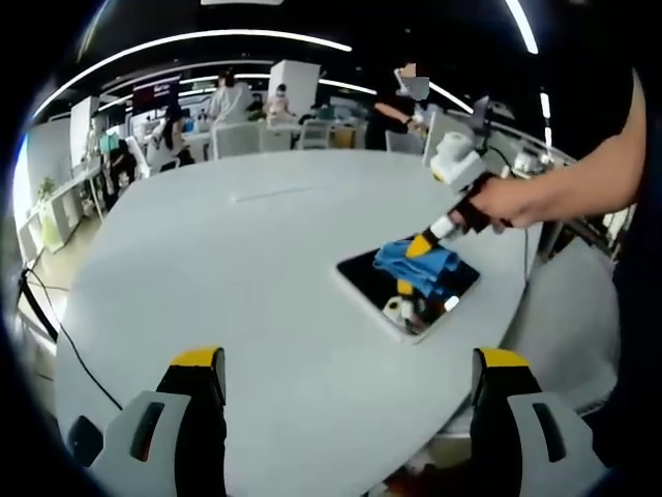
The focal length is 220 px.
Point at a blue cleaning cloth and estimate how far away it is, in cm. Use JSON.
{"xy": [421, 271], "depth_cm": 31.3}
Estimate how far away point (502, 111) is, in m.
3.790
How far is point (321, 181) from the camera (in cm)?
67.5
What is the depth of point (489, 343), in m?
0.234
